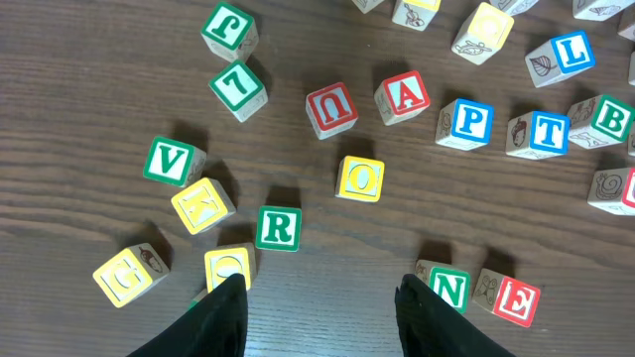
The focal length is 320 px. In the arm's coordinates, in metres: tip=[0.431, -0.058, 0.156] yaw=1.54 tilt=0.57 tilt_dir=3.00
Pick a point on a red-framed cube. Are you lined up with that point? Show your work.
Red-framed cube: pixel (331, 110)
Going straight down, the gripper lands at: (302, 243)
Error right in the picture: about 0.018 m
Error up in the picture: about 0.099 m
Picture right, in the arm's axes = (cos(yaw), sin(yaw)) = (cos(1.54), sin(1.54)) = (0.031, 1.000)
Picture up, in the arm's axes = (-sin(yaw), cos(yaw)) = (-1.000, 0.031)
Move = error right * picture right + error up * picture up = 0.018 * (0.031, 1.000) + 0.099 * (-1.000, 0.031) = (-0.098, 0.021) m
New position = tip + move = (0.431, -0.058) + (-0.098, 0.021) = (0.333, -0.037) m
Length of the move = sqrt((-0.098)^2 + 0.021^2) = 0.100 m
Lined up (within 0.02 m)? 0.100 >= 0.02, so no
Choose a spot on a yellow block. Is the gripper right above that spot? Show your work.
Yellow block: pixel (492, 23)
Going straight down, the gripper lands at: (302, 243)
Error right in the picture: about 0.143 m
Error up in the picture: about 0.172 m
Picture right, in the arm's axes = (cos(yaw), sin(yaw)) = (cos(1.54), sin(1.54)) = (0.031, 1.000)
Picture up, in the arm's axes = (-sin(yaw), cos(yaw)) = (-1.000, 0.031)
Move = error right * picture right + error up * picture up = 0.143 * (0.031, 1.000) + 0.172 * (-1.000, 0.031) = (-0.168, 0.148) m
New position = tip + move = (0.431, -0.058) + (-0.168, 0.148) = (0.263, 0.090) m
Length of the move = sqrt((-0.168)^2 + 0.148^2) = 0.224 m
Lined up (within 0.02 m)? 0.224 >= 0.02, so no
